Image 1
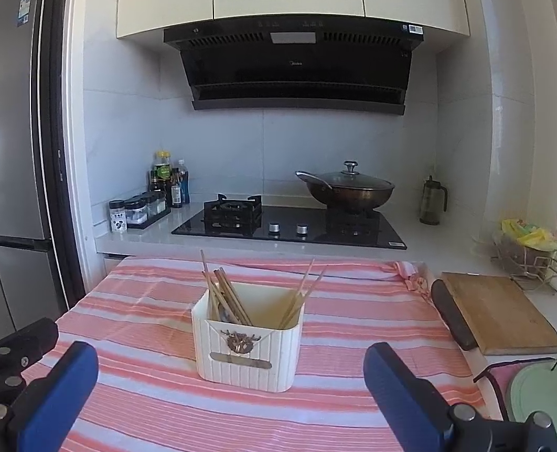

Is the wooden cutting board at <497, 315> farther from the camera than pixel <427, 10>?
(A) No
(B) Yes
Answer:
A
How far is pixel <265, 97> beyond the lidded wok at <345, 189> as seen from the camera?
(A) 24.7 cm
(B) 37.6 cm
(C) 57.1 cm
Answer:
A
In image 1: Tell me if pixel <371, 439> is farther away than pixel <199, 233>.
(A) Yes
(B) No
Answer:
B
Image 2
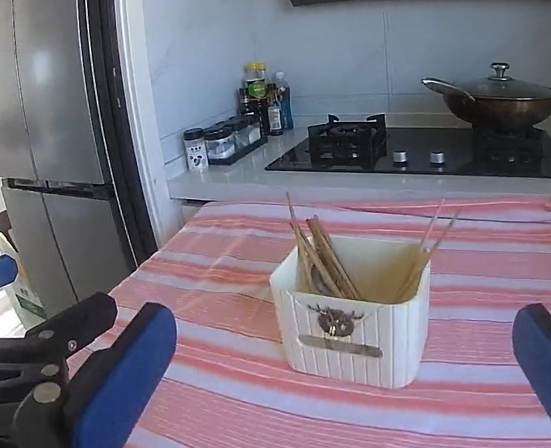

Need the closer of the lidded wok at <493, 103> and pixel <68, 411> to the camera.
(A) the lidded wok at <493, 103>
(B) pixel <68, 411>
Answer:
B
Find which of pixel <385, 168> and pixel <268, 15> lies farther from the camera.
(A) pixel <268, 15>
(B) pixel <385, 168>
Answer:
A
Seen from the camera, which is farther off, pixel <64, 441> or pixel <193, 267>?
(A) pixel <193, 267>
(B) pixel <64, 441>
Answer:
A
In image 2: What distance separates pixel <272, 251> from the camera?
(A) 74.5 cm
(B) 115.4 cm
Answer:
A
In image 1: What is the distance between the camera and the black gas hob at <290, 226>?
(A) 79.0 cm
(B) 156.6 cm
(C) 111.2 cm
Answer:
C
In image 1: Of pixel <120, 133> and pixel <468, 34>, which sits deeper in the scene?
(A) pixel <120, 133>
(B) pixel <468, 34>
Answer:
A
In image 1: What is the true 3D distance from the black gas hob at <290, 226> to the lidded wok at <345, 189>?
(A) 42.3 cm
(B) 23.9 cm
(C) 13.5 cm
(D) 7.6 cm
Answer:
B
